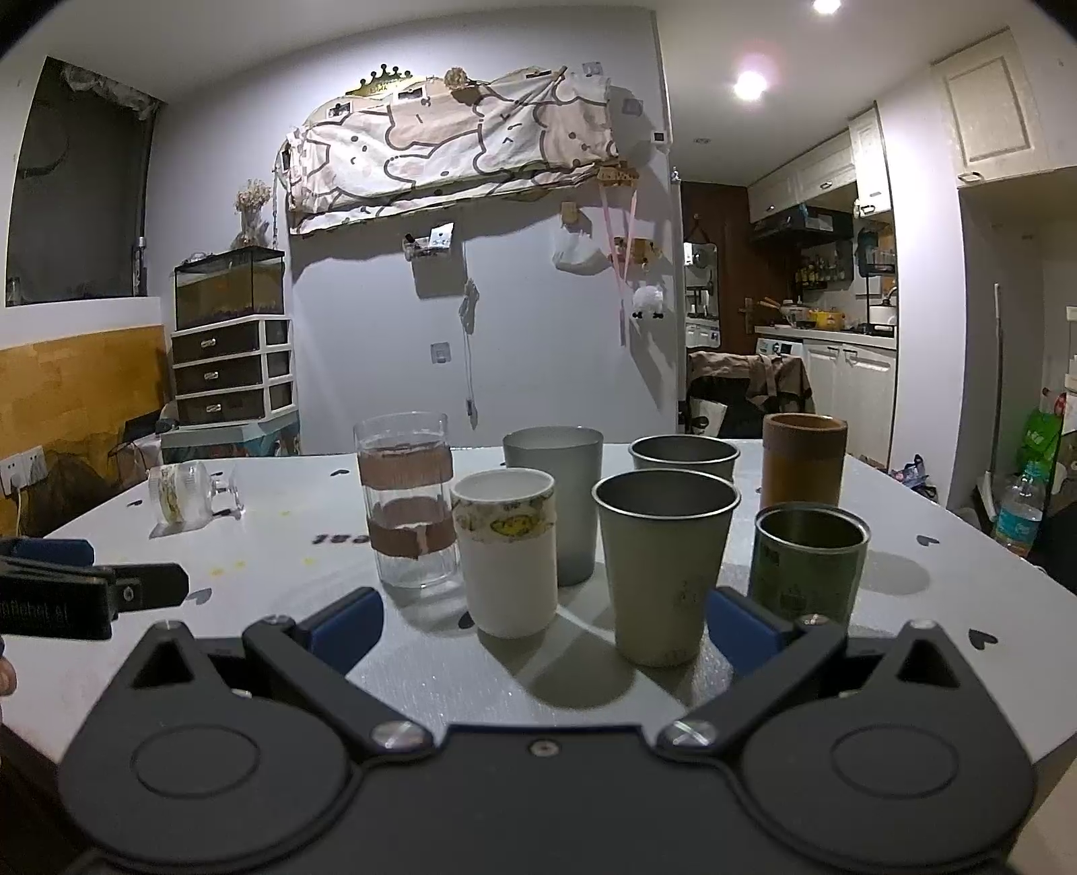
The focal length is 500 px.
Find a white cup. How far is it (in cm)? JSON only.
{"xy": [503, 511], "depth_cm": 26.1}
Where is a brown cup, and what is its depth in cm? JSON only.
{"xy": [802, 445], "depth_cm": 32.6}
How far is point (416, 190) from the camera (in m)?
1.119
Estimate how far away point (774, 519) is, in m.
0.277
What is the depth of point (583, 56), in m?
1.038
